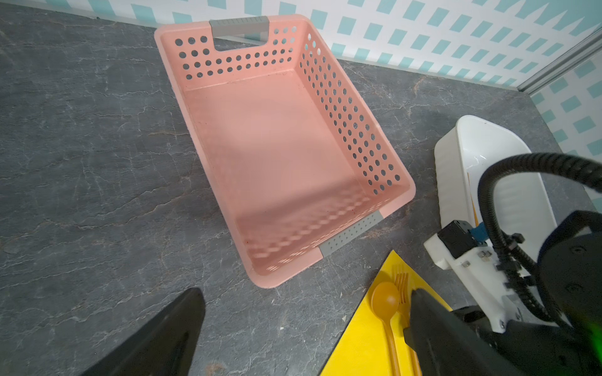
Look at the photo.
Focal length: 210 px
The gap from the gripper tips to the round-bowled spoon near <386, 302> is around 220 mm.
To line the gripper up with the fork near <402, 286>, it needs to move 134 mm right.
The left-right offset of the pink perforated basket near <403, 182> with respect to the end effector is 124 mm right.
